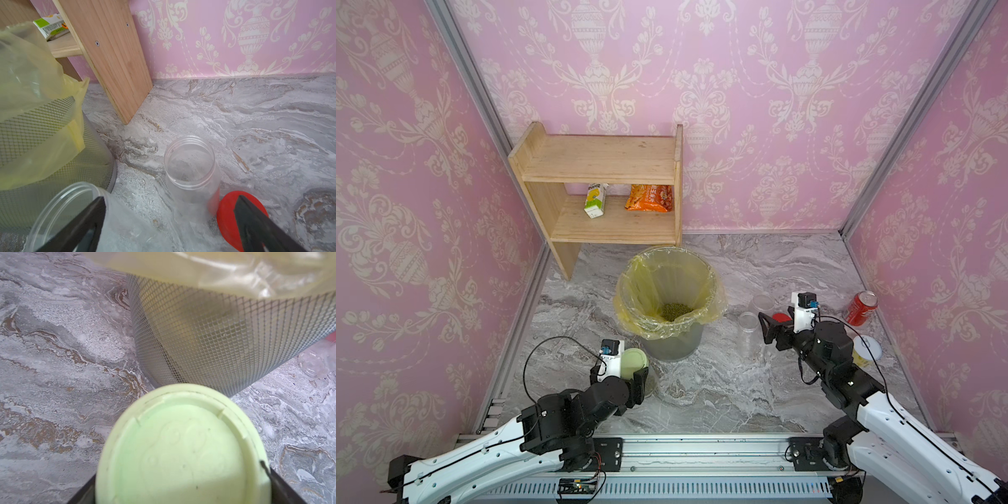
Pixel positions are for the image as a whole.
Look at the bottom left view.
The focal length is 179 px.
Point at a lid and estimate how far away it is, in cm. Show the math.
Pixel: (180, 465)
Opposite edges: (99, 459), (268, 459)
Apparent size = 268 − 99 = 169 px
Physical size ≈ 7.3 cm
Depth = focal length × physical size / apparent size = 179 × 7.3 / 169 = 7.7 cm
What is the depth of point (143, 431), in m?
0.084
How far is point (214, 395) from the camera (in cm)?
8.9
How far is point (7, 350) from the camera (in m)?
0.228
